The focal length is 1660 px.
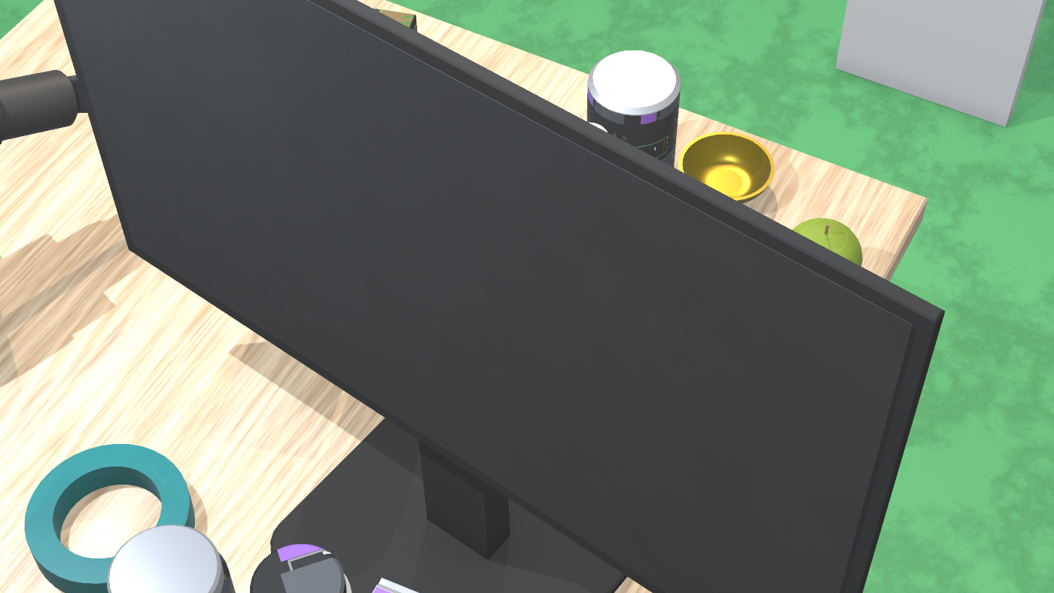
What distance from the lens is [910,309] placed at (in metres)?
0.686

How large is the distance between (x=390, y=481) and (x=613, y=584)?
0.590ft

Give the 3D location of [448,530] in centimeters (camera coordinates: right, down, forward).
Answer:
(-5.5, 16.5, 116.7)

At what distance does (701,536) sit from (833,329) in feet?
0.757

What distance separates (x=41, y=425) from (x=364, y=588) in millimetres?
292

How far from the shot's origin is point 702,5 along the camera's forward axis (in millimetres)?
2885

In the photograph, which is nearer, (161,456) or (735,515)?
(735,515)

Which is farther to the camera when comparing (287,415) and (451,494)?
(287,415)

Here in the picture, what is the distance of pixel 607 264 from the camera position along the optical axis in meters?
0.806

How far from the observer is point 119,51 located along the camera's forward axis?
99.2 centimetres

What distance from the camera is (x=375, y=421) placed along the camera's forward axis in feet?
4.082

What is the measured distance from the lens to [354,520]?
3.864 feet

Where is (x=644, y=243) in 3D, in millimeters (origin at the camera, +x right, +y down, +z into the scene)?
(55, -25, 775)

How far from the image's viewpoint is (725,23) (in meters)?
2.855

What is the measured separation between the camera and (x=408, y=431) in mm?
1079

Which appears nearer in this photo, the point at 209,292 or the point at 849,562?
the point at 849,562

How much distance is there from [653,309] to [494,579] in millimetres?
399
